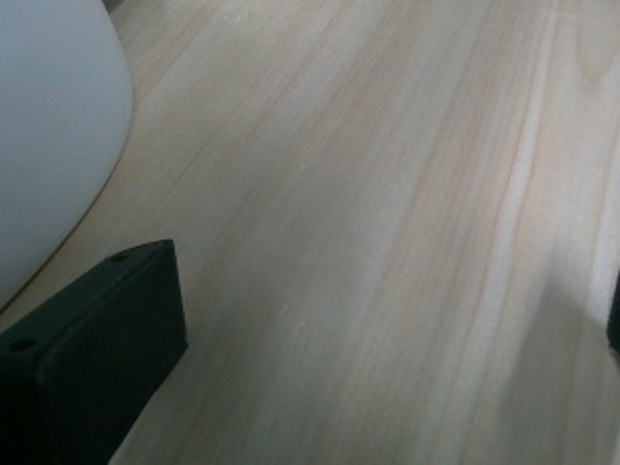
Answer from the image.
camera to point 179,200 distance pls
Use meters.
around 0.114 m

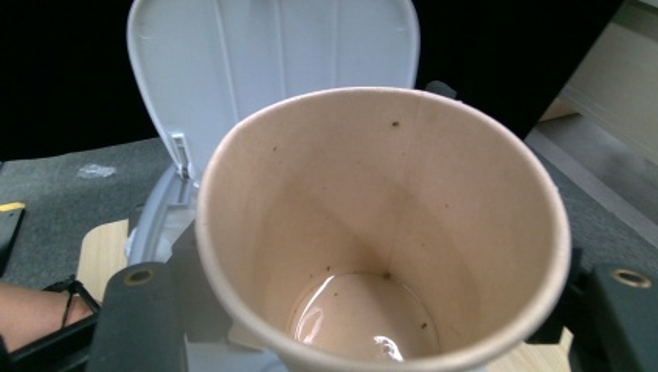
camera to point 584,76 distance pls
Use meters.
around 1.434 m

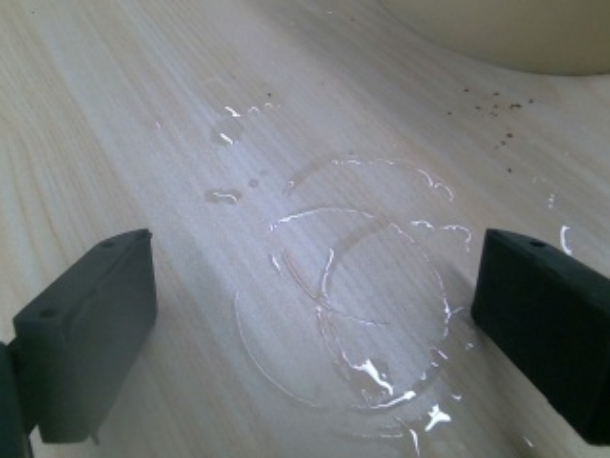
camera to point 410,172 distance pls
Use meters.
around 0.125 m

